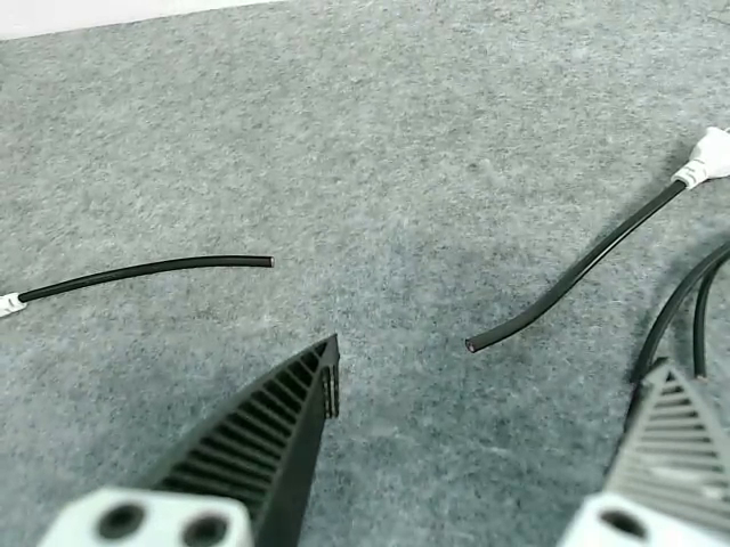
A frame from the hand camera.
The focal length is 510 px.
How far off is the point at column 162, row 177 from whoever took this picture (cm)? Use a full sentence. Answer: In camera coordinates, the point at column 162, row 177 has a depth of 29.9 centimetres.
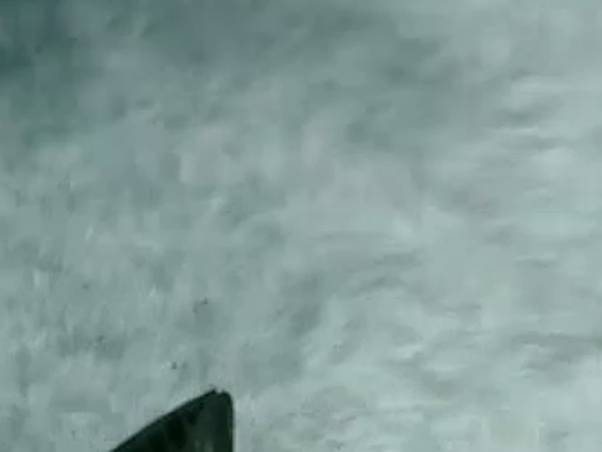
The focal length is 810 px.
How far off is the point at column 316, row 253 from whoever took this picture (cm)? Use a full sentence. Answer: In camera coordinates, the point at column 316, row 253 has a depth of 17.7 centimetres.
